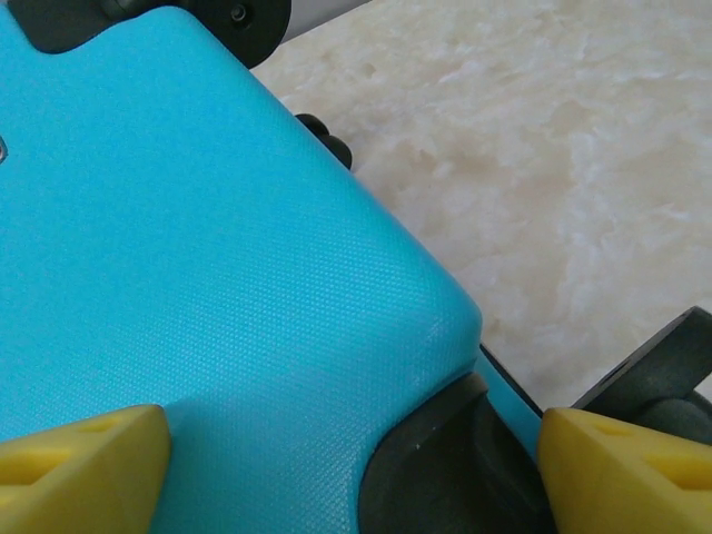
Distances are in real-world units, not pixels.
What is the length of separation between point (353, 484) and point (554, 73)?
37.4 cm

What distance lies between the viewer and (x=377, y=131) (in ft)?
1.223

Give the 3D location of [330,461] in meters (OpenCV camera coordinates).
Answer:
(-0.004, 0.041, 0.093)

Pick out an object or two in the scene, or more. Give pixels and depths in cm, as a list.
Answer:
- tabletop (534, 146): 33.5 cm

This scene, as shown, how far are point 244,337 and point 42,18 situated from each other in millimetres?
142

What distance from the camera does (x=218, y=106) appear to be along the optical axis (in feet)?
0.423

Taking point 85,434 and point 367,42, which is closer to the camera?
point 85,434

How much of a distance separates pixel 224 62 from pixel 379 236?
0.258 ft

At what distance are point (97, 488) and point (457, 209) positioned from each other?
0.300m

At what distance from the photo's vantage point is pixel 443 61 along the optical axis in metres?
0.384

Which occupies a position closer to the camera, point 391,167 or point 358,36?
point 391,167

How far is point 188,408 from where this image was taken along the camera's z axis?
0.101 metres

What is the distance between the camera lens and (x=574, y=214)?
309mm

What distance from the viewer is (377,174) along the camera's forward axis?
14.09 inches

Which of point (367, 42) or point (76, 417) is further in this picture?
point (367, 42)

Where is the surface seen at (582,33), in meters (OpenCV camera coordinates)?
(0.196, -0.198, 0.362)

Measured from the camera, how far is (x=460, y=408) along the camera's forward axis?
0.093 meters

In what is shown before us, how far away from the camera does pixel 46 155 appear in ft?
0.435
